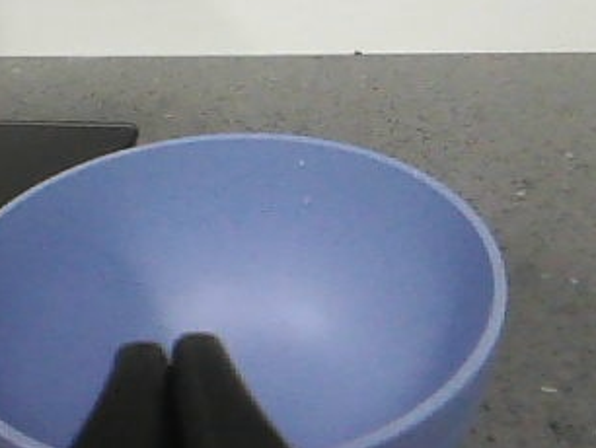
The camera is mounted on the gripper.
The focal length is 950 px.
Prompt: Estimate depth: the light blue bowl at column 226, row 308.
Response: Roughly 0.316 meters.

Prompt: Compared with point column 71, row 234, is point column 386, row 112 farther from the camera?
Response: Yes.

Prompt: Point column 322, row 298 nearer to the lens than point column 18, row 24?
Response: Yes.

